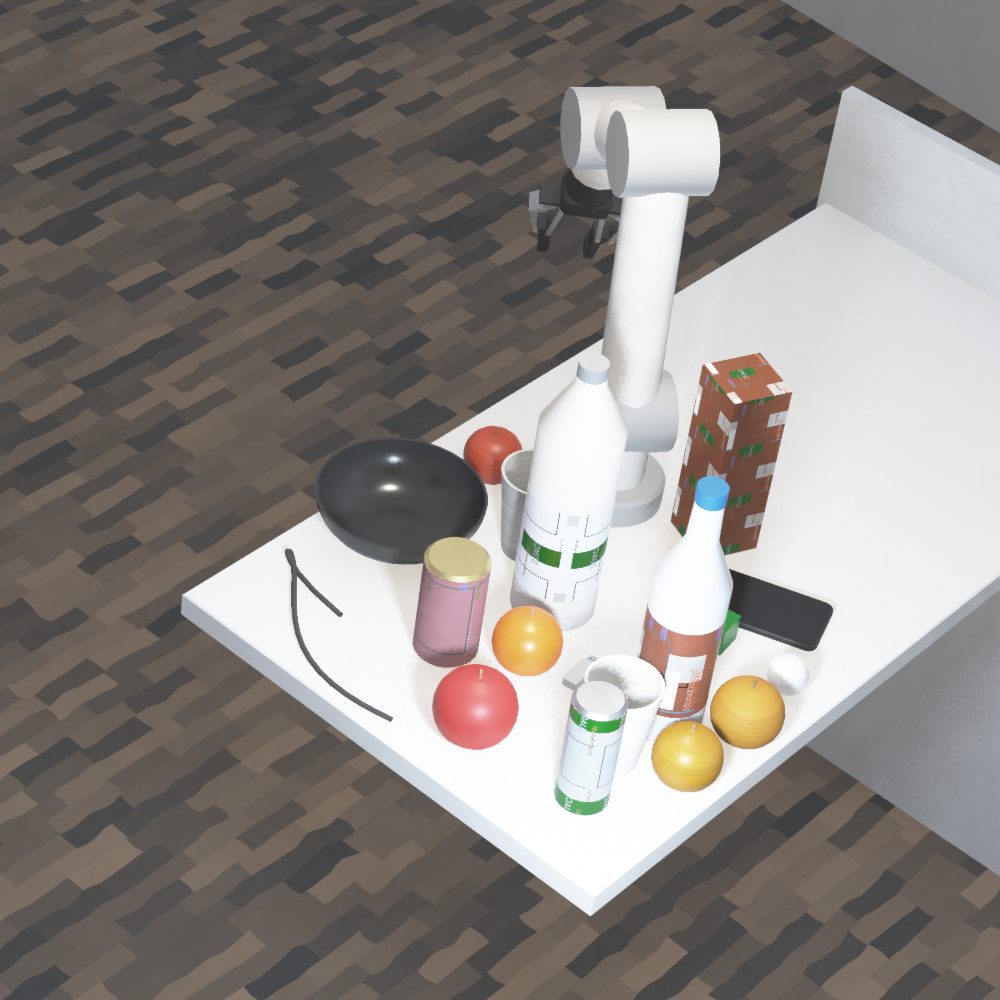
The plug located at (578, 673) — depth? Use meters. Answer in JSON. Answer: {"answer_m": 2.92}
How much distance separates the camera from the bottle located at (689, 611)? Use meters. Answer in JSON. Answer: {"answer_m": 2.75}
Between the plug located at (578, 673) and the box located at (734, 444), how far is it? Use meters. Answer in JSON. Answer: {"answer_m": 0.29}
